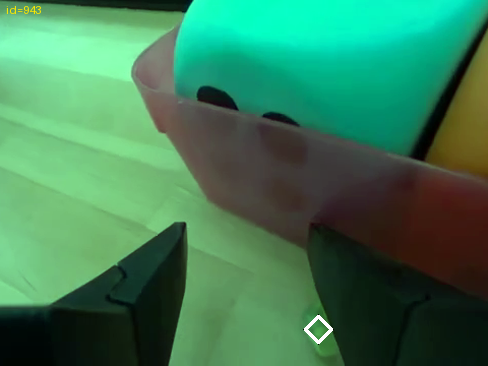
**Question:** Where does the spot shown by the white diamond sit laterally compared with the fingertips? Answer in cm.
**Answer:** 2.1 centimetres to the right, more or less.

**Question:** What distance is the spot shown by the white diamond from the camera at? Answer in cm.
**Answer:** About 10.7 centimetres.

